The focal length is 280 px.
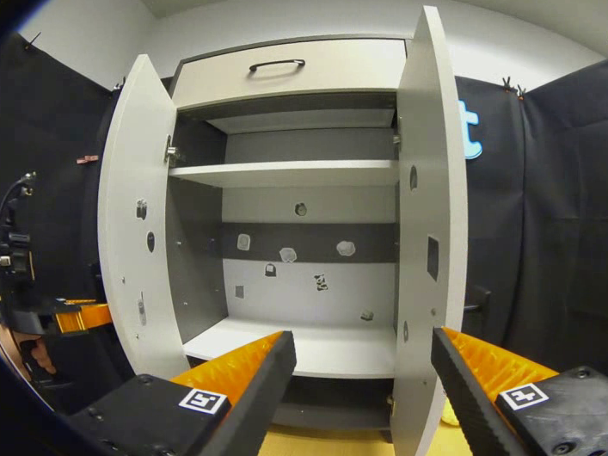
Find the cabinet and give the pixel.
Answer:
(290, 177)

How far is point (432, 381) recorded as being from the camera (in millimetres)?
194

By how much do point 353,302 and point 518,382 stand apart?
689 mm

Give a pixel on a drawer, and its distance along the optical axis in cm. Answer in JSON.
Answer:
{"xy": [290, 69], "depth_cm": 44.5}

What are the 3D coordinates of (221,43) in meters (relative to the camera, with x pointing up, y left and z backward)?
(1.021, 0.484, -1.054)

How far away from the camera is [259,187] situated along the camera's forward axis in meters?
0.756

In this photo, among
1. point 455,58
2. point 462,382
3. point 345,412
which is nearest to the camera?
point 462,382

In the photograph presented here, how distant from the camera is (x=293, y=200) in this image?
2.440ft

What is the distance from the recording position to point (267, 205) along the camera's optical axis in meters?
0.754

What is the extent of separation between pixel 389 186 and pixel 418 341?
50.1 centimetres

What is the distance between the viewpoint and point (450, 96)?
6.79 inches

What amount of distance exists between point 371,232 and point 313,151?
0.970ft

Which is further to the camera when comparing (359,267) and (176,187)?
(359,267)

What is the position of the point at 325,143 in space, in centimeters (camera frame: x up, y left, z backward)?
(26.3, -5.3, -72.4)

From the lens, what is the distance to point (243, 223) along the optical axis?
2.515ft

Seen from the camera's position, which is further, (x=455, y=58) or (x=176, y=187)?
(x=455, y=58)

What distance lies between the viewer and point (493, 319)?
856 millimetres

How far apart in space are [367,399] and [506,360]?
634 mm

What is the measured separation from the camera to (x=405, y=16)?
3.107 ft
